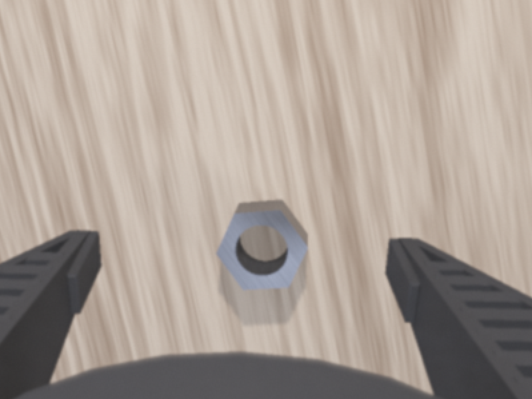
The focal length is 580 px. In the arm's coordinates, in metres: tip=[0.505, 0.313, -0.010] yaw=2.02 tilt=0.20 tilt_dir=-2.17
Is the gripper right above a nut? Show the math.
Nut: at (258, 268)
Spot straight below the gripper: (262, 193)
Gap right in the picture ≈ 0.000 m
Gap up in the picture ≈ -0.023 m
Picture right, in the arm's axes = (cos(yaw), sin(yaw)) = (cos(2.02), sin(2.02)) = (-0.434, 0.901)
Picture up, in the arm's axes = (-sin(yaw), cos(yaw)) = (-0.901, -0.434)
Move = gap right · picture right + gap up · picture up = 0.000 · (-0.434, 0.901) + (-0.023) · (-0.901, -0.434) = (0.021, 0.010) m
New position = tip + move = (0.505, 0.313) + (0.021, 0.010) = (0.526, 0.323) m
Distance to move = √(0.021² + 0.010²) = 0.023 m
Lined up (within 0.02 m)? 0.023 ≥ 0.02, so no
